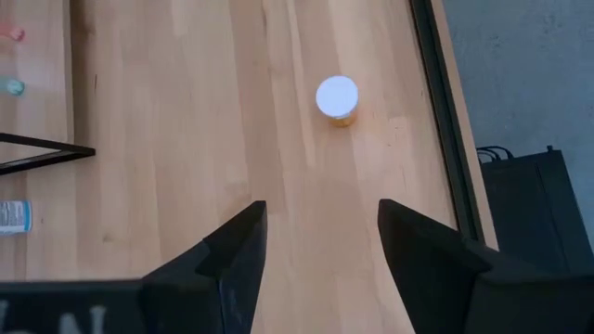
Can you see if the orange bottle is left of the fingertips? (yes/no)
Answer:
No
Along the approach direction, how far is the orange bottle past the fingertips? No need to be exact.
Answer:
Estimated 22 centimeters.
